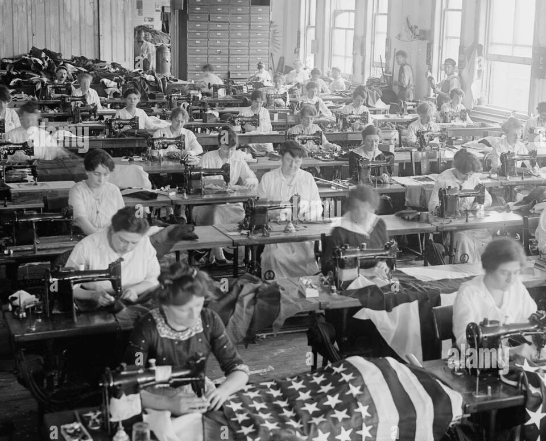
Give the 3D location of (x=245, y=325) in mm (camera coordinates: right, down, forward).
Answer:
(-152, 578, 4782)

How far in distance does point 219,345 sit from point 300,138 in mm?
6043

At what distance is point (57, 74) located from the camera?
50.1ft

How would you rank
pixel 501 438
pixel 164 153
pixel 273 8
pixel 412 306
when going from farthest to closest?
pixel 273 8
pixel 164 153
pixel 412 306
pixel 501 438

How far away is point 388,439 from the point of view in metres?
3.34

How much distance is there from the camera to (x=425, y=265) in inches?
279

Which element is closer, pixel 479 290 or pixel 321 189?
pixel 479 290

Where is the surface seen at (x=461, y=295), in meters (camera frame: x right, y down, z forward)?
(0.89, 0.36, 4.08)

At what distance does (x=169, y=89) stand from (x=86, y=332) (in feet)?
37.2

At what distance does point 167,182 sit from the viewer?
28.8ft

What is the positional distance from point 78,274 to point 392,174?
4996 mm

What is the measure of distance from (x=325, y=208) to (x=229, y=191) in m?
0.85

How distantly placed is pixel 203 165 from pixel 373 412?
4.63 metres

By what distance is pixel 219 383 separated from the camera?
12.1 ft

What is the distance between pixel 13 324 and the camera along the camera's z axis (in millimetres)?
4252

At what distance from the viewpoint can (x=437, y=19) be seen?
587 inches

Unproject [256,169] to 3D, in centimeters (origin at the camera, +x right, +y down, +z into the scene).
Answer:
(-16, -51, 872)

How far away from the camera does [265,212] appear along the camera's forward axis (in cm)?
596

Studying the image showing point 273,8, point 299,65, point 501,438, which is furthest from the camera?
point 273,8

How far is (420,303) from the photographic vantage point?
15.7 ft

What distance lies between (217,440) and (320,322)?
1.71 metres

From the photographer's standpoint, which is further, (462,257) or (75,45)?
(75,45)

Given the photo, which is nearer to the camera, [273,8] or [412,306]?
[412,306]
